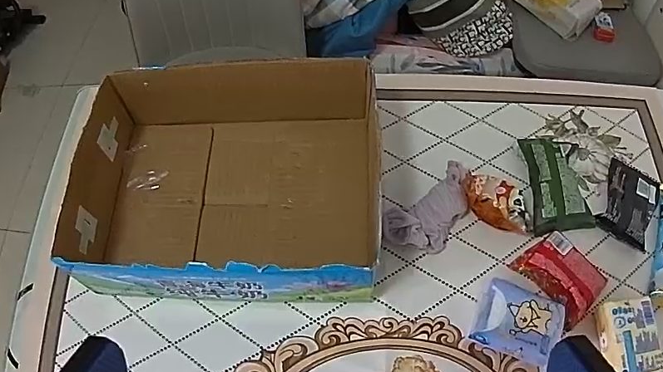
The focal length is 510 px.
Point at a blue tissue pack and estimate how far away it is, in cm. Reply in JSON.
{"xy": [520, 319], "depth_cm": 49.7}
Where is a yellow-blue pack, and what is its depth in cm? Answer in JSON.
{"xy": [630, 335], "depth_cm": 48.2}
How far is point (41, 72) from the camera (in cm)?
174.2
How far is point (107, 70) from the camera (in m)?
1.72
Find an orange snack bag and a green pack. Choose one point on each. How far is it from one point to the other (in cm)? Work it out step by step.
Orange snack bag: pixel (494, 202), depth ≈ 57.4 cm
Green pack: pixel (551, 185), depth ≈ 57.5 cm
Difference across the image ≈ 7.7 cm
Depth difference = 57.5 − 57.4 = 0.1 cm
Total distance = √(difference across the image² + depth difference²) = √(7.7² + 0.1²) = 7.7 cm
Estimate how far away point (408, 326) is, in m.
0.53
